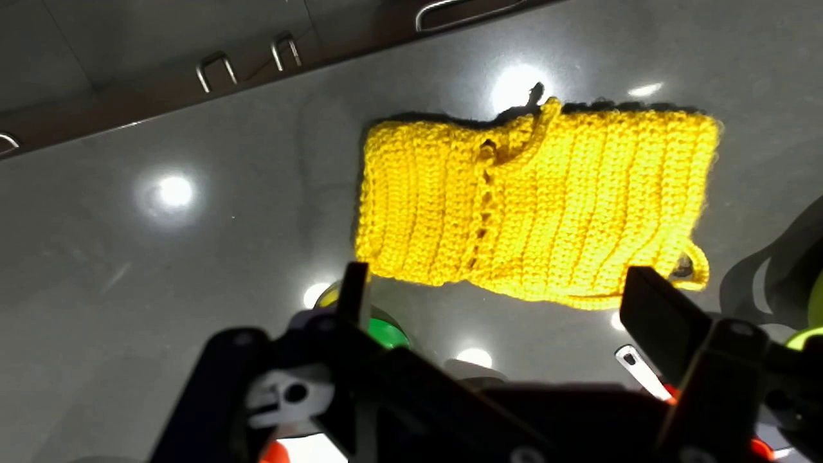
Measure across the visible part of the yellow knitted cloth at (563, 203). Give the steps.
Real size ≈ 27.4 cm
Edge pixels: (363, 184), (698, 216)
Apparent size = √((698 − 363)² + (216 − 184)²) = 337 px
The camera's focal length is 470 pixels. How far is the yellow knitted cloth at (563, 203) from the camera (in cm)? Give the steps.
Depth = focal length × real size ÷ apparent size = 470 × 27.4 ÷ 337 = 38.2 cm
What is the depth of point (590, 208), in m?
0.389
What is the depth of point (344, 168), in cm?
38.5
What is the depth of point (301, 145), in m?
0.375
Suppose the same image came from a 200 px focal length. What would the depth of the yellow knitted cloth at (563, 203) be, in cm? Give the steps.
Depth = focal length × real size ÷ apparent size = 200 × 27.4 ÷ 337 = 16.3 cm
